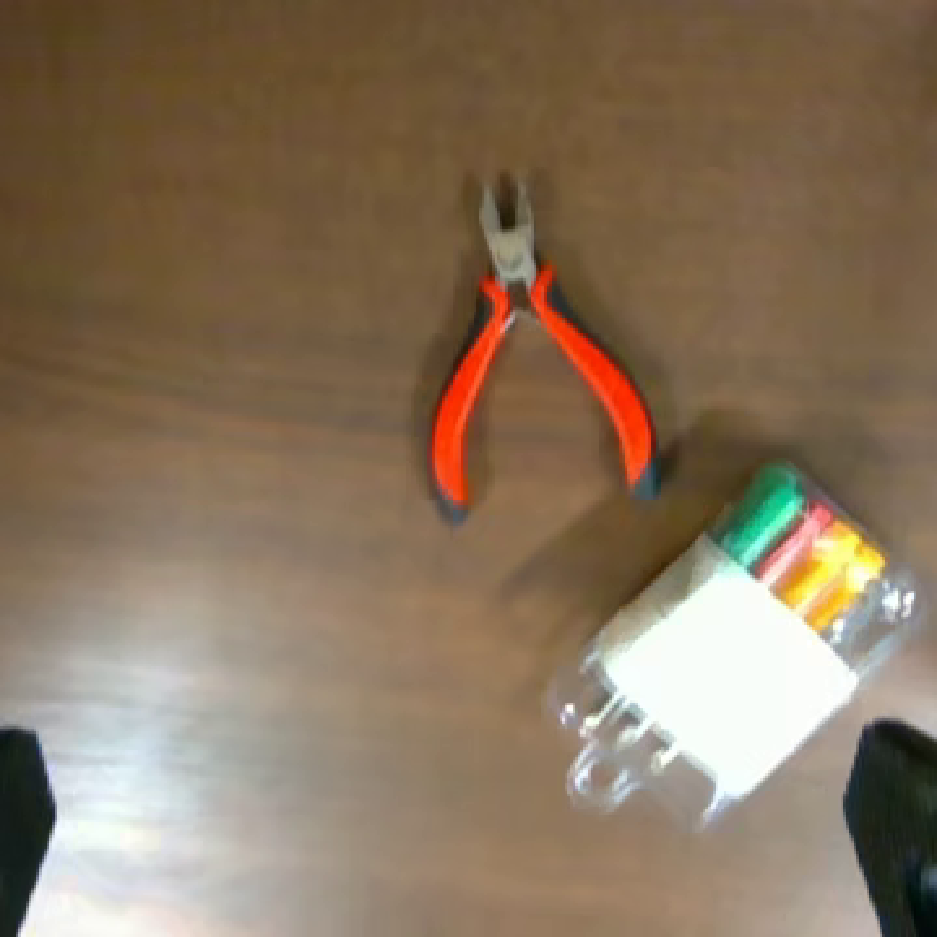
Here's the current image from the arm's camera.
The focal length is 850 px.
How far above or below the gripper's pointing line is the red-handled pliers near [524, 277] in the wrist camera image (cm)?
Looking through the wrist camera, the vertical separation between the gripper's forward line and the red-handled pliers near [524, 277] is 1.0 cm up.
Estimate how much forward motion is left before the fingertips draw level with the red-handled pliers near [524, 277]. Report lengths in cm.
Only counting the approach direction, the red-handled pliers near [524, 277] are forward of the fingertip plane by 19.6 cm.
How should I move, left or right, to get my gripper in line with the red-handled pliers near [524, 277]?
In the photo, the red-handled pliers near [524, 277] are found to the right of the gripper.
